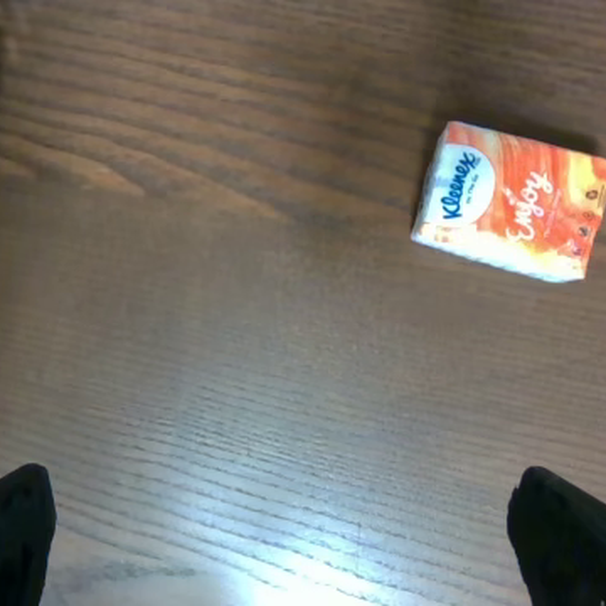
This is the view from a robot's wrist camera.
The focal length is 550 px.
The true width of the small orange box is 7 centimeters.
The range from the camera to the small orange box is 23 centimeters.
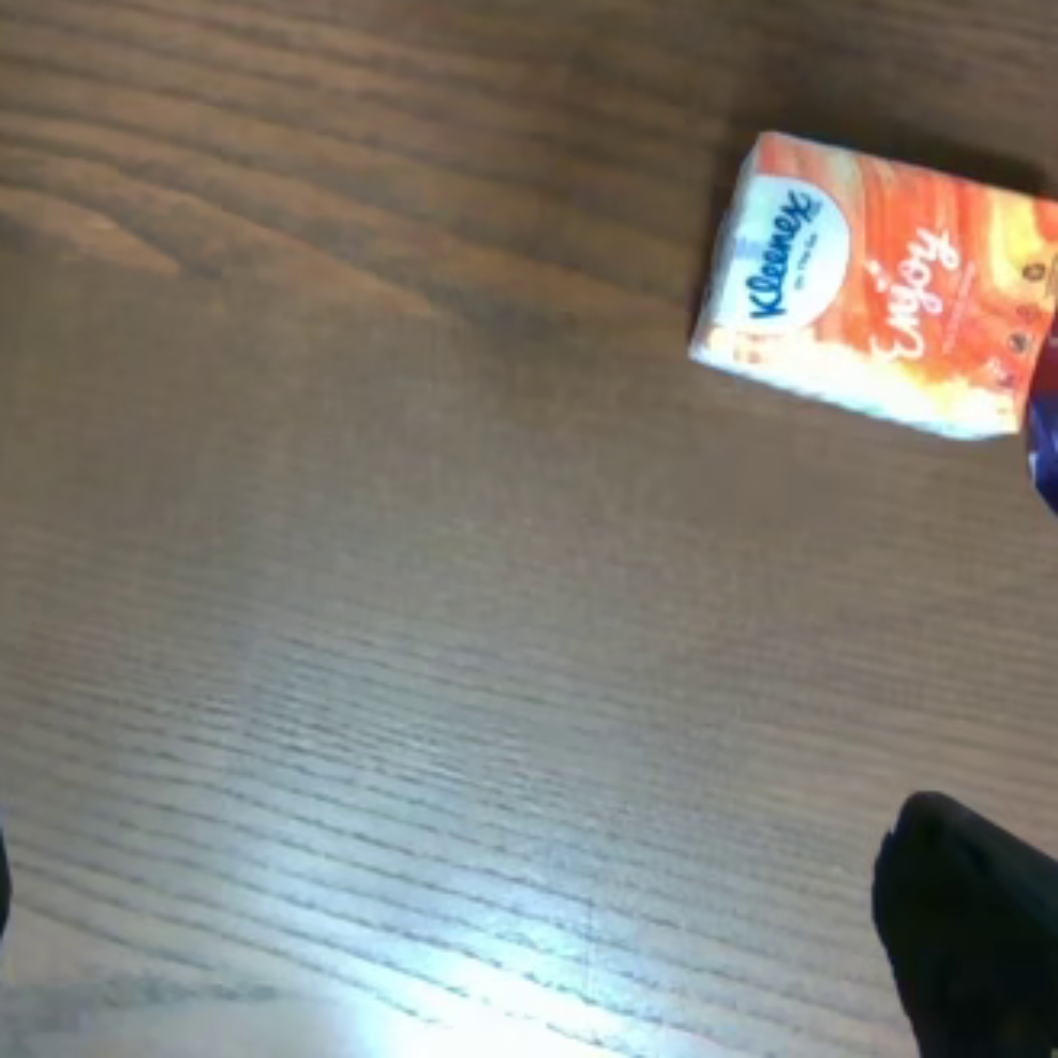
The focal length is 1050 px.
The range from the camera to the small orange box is 23 centimeters.
